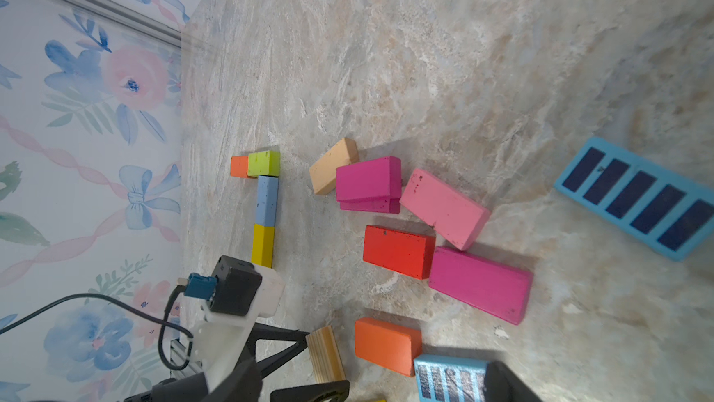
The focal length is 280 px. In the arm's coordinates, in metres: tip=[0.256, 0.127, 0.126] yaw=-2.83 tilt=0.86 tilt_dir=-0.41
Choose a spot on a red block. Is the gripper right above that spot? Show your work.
Red block: pixel (398, 251)
Going straight down, the gripper lands at: (486, 316)
Offset right in the image ≈ -0.067 m
Offset up in the image ≈ 0.035 m
Image right, in the arm's axes = (cos(yaw), sin(yaw)) = (cos(-2.83), sin(-2.83)) = (-0.952, -0.307)
Image up, in the arm's axes = (-sin(yaw), cos(yaw)) = (0.307, -0.952)
Move = offset right × image right + offset up × image up = -0.067 × (-0.952, -0.307) + 0.035 × (0.307, -0.952) = (0.075, -0.013) m
Target = tip + move = (0.256, 0.127) + (0.075, -0.013) = (0.331, 0.114) m
Distance to move = √(0.075² + (-0.013)²) = 0.076 m
Lined up (within 0.02 m)? 0.076 ≥ 0.02, so no
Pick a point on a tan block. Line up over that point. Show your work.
Tan block: pixel (343, 155)
Going straight down, the gripper lands at: (486, 316)
Offset right in the image ≈ -0.131 m
Offset up in the image ≈ 0.118 m
Image right, in the arm's axes = (cos(yaw), sin(yaw)) = (cos(-2.83), sin(-2.83)) = (-0.952, -0.307)
Image up, in the arm's axes = (-sin(yaw), cos(yaw)) = (0.307, -0.952)
Move = offset right × image right + offset up × image up = -0.131 × (-0.952, -0.307) + 0.118 × (0.307, -0.952) = (0.161, -0.072) m
Target = tip + move = (0.256, 0.127) + (0.161, -0.072) = (0.417, 0.055) m
Distance to move = √(0.161² + (-0.072)²) = 0.176 m
Lined up before moving (within 0.02 m)? 0.176 ≥ 0.02, so no
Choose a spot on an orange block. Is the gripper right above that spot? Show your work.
Orange block: pixel (387, 343)
Going straight down, the gripper lands at: (486, 316)
Offset right in the image ≈ -0.081 m
Offset up in the image ≈ -0.035 m
Image right, in the arm's axes = (cos(yaw), sin(yaw)) = (cos(-2.83), sin(-2.83)) = (-0.952, -0.307)
Image up, in the arm's axes = (-sin(yaw), cos(yaw)) = (0.307, -0.952)
Move = offset right × image right + offset up × image up = -0.081 × (-0.952, -0.307) + (-0.035) × (0.307, -0.952) = (0.066, 0.058) m
Target = tip + move = (0.256, 0.127) + (0.066, 0.058) = (0.322, 0.185) m
Distance to move = √(0.066² + 0.058²) = 0.088 m
Lined up (within 0.02 m)? 0.088 ≥ 0.02, so no
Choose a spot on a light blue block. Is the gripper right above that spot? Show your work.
Light blue block: pixel (266, 182)
Going straight down, the gripper lands at: (486, 316)
Offset right in the image ≈ -0.277 m
Offset up in the image ≈ 0.110 m
Image right, in the arm's axes = (cos(yaw), sin(yaw)) = (cos(-2.83), sin(-2.83)) = (-0.952, -0.307)
Image up, in the arm's axes = (-sin(yaw), cos(yaw)) = (0.307, -0.952)
Move = offset right × image right + offset up × image up = -0.277 × (-0.952, -0.307) + 0.110 × (0.307, -0.952) = (0.297, -0.020) m
Target = tip + move = (0.256, 0.127) + (0.297, -0.020) = (0.553, 0.107) m
Distance to move = √(0.297² + (-0.020)²) = 0.298 m
Lined up (within 0.02 m)? 0.298 ≥ 0.02, so no
